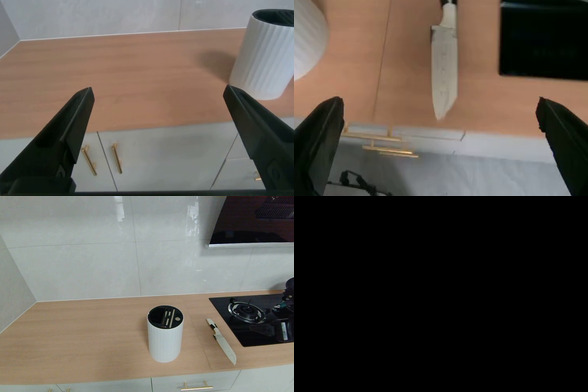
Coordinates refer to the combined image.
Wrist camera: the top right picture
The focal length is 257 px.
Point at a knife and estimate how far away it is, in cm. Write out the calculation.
Position in the image: (443, 65)
Endpoints: (431, 45), (457, 45)
Size in the image = 457 − 431 = 26 px
True size ≈ 4.3 cm
Depth = focal length × true size ÷ size in the image = 257 × 4.3 ÷ 26 = 42.5 cm
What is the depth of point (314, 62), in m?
0.433
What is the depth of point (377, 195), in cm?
103.9
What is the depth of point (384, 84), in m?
0.427
